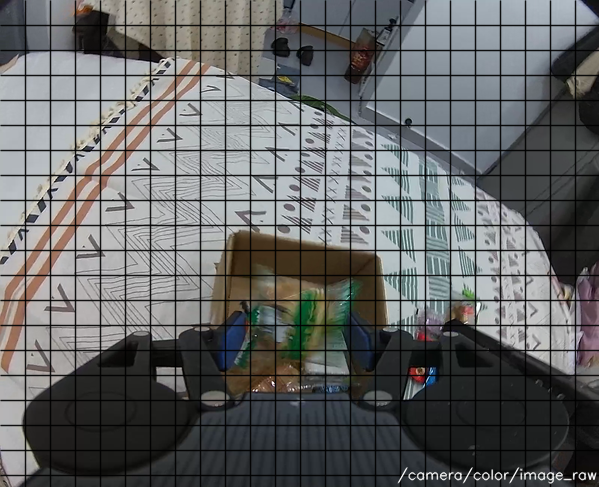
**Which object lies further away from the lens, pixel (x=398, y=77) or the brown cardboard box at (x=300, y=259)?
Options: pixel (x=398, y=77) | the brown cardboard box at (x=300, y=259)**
pixel (x=398, y=77)

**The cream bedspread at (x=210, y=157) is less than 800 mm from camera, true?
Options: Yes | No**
Yes

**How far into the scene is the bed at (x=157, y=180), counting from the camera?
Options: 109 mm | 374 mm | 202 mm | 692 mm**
374 mm

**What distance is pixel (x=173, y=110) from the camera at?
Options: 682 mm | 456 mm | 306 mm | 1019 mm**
456 mm

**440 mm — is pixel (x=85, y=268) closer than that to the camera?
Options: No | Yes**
Yes

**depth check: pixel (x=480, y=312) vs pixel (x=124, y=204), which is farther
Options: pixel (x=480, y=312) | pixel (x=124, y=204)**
pixel (x=480, y=312)

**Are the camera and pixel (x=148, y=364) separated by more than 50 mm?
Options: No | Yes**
Yes

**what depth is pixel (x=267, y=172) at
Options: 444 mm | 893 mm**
444 mm

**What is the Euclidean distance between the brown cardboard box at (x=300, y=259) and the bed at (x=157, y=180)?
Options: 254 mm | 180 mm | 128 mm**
254 mm

